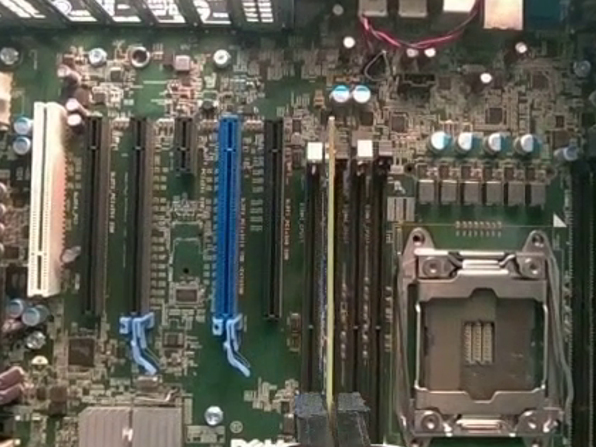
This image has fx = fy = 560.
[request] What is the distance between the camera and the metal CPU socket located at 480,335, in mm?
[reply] That's 259 millimeters.
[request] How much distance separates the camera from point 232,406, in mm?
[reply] Its depth is about 261 millimeters.
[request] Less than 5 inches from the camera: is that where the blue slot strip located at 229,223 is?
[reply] Nope.
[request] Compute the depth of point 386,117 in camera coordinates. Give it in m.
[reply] 0.260 meters.
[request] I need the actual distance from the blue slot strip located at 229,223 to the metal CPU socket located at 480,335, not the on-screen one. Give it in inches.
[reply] I'd say 5.0 inches.
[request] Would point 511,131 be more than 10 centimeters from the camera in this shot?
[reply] Yep.
